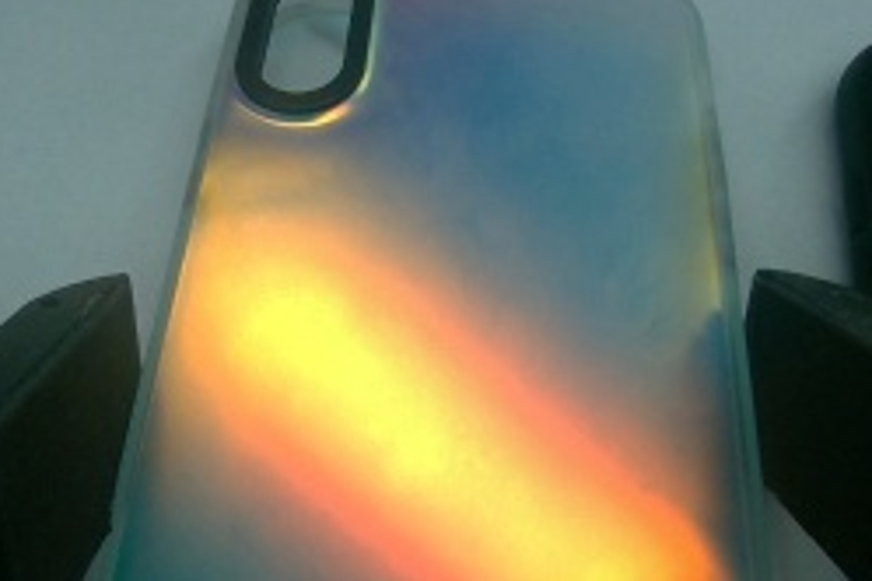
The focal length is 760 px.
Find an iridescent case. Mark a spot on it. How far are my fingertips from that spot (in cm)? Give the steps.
Where the fingertips would meet: at (444, 376), depth ≈ 11.2 cm
Iridescent case: at (439, 565), depth ≈ 7.6 cm
Forward = object depth - fingertip depth = 7.6 - 11.2 = -3.6 cm
Right of the fingertips ≈ -0.3 cm
Down from the fingertips ≈ 1.7 cm
Total distance = √(forward² + right² + down²) = √((-3.6)² + (-0.3)² + 1.7²) = 4.0 cm
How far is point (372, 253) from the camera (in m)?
0.091
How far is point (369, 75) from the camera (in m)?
0.103
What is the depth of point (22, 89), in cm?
12.6
